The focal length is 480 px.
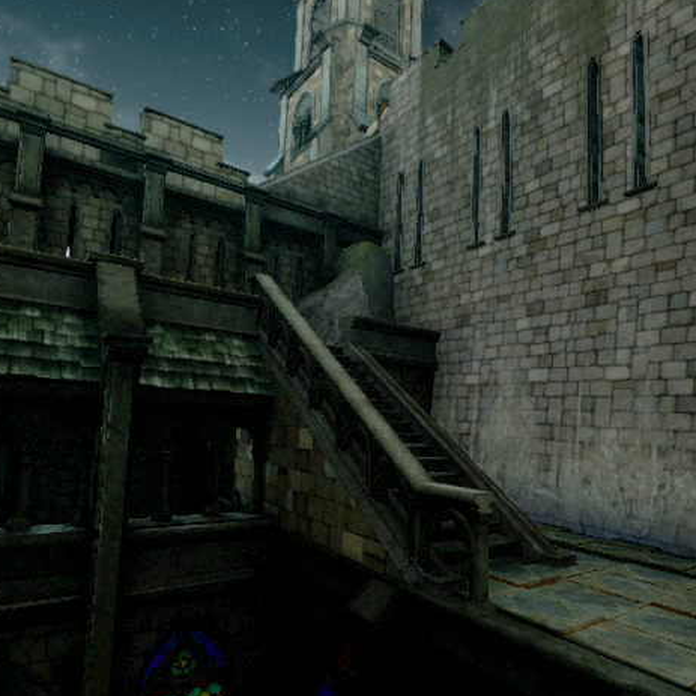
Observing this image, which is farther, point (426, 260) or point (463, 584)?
point (426, 260)

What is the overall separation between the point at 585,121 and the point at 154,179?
1070 centimetres

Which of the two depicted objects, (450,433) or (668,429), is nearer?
(668,429)

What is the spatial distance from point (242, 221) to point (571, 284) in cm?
902

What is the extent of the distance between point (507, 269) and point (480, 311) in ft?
4.11

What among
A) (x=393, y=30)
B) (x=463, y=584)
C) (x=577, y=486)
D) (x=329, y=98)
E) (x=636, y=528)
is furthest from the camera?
(x=393, y=30)

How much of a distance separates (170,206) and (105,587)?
388 inches

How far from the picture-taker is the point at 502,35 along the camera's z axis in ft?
47.2

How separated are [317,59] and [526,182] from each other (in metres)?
15.6

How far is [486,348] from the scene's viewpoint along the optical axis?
12.9 metres

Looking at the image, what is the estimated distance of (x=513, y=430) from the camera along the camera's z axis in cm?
1164

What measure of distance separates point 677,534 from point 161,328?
10099 mm

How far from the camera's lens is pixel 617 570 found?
740cm

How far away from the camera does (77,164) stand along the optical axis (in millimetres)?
11700

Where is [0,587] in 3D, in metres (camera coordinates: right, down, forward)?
(-5.13, 3.52, 6.53)

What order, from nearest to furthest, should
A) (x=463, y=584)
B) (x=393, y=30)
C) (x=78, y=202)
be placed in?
(x=463, y=584) → (x=78, y=202) → (x=393, y=30)

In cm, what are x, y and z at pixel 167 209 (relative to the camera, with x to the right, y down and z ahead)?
(-498, -377, 1314)

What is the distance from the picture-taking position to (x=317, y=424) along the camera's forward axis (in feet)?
27.4

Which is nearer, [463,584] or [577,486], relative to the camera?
[463,584]

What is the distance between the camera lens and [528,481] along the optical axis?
11007 millimetres

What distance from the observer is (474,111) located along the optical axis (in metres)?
14.9

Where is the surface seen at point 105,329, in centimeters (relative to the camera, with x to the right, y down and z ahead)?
(-391, -28, 750)

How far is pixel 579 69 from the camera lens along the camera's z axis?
12335 millimetres
